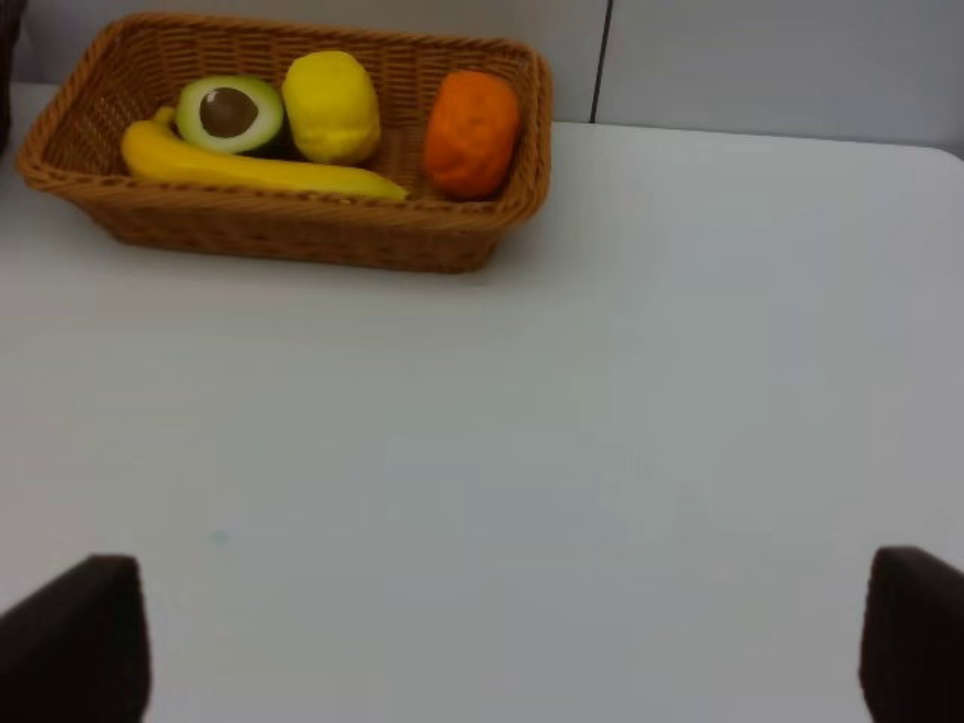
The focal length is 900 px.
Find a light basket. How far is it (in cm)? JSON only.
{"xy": [303, 243], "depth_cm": 53.4}
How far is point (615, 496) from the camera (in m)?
0.452
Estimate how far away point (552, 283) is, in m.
0.559
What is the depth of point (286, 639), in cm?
39.3
